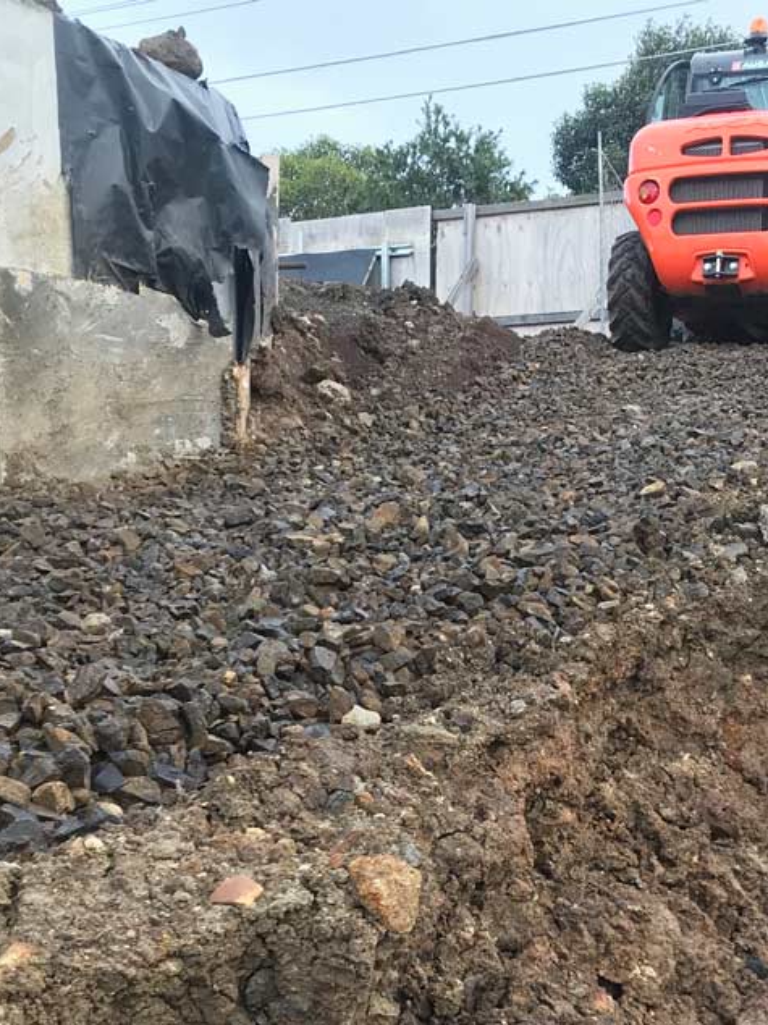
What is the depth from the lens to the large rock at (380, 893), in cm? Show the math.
Opposite edges: (388, 853), (388, 931)
Actual span parallel to the image plane ~ 14.0 cm
Span in the image = 931 - 853 = 78 px
Focal length ~ 1100 px
Depth = focal length * actual span / span in the image = 1100 * 14.0 / 78 = 197.4 cm
